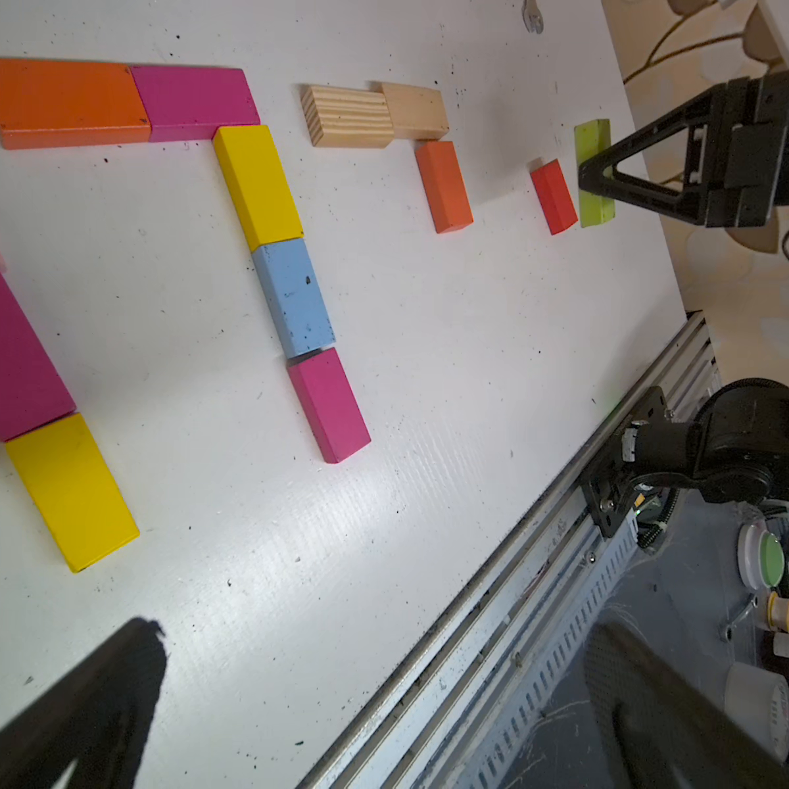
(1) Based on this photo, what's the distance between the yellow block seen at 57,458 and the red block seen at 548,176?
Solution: Roughly 17.0 inches
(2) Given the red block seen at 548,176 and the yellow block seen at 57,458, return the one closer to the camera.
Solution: The yellow block
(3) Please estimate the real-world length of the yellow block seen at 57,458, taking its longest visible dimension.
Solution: Roughly 2.2 inches
